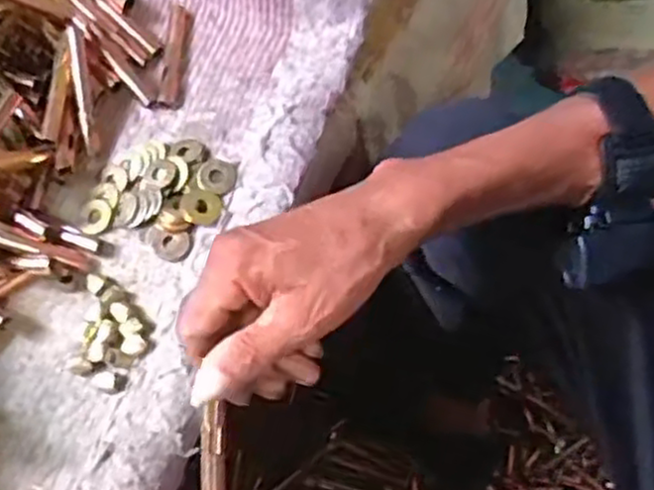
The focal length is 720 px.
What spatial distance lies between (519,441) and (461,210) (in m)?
0.59

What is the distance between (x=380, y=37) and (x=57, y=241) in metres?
0.34

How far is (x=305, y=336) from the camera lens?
339 mm

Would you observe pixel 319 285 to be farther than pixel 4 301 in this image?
No

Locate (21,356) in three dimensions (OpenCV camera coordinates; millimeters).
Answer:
(-192, 71, 446)

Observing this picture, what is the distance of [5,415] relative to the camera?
0.43m

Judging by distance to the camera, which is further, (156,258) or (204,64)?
(204,64)

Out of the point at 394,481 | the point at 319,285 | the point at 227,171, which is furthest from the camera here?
the point at 394,481

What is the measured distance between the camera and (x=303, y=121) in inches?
19.80

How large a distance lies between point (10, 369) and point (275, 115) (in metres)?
0.24

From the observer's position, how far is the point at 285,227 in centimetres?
35.1

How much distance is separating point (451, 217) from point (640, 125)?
0.348 feet

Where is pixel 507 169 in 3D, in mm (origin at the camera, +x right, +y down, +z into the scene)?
(90, -37, 363)

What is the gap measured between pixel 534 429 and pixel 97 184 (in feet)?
2.03

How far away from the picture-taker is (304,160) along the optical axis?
1.610ft

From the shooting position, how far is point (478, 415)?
87.7 cm

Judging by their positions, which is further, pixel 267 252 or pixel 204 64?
pixel 204 64

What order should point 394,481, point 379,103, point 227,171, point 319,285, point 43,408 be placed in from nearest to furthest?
point 319,285 < point 43,408 < point 227,171 < point 379,103 < point 394,481

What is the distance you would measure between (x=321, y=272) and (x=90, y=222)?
21.2 cm

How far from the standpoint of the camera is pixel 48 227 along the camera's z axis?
1.517ft

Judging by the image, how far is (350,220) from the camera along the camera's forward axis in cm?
34.9

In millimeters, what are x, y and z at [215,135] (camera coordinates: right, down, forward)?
(-78, -76, 510)

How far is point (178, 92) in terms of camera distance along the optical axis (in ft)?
1.72
